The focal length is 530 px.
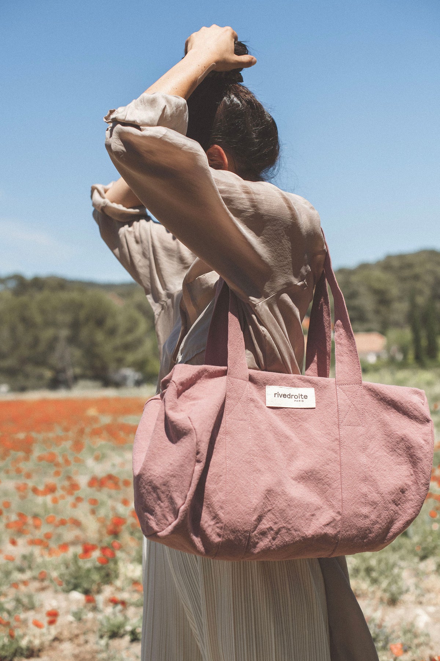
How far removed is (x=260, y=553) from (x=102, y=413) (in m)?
11.8

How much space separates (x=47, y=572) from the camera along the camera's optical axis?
4.05 metres

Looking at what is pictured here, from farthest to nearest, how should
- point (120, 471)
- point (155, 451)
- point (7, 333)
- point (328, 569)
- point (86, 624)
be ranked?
point (7, 333), point (120, 471), point (86, 624), point (328, 569), point (155, 451)

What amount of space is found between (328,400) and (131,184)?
27.0 inches

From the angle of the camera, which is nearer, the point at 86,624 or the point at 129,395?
the point at 86,624

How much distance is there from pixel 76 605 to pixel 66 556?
772 millimetres

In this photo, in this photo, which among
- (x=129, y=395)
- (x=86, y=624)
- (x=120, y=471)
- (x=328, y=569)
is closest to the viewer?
(x=328, y=569)

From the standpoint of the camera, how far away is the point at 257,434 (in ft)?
3.75

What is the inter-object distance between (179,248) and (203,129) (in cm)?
43

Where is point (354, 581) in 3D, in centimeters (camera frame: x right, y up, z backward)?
(94, -176, -370)

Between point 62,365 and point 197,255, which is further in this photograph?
point 62,365

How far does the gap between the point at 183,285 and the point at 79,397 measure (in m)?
18.6

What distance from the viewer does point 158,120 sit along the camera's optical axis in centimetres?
122

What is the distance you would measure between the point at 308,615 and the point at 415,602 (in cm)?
261

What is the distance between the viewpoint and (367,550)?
122 centimetres

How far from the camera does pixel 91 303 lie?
1790 inches

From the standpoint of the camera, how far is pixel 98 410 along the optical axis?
12898 millimetres

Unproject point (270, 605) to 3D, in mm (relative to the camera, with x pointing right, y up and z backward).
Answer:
(123, -667, -1279)

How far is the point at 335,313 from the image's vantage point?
4.42ft

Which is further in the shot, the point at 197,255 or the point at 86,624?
the point at 86,624

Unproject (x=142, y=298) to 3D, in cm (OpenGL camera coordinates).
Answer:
(-896, 365, -6050)

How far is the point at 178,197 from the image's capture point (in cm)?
118

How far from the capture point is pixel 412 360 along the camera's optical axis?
42188 millimetres
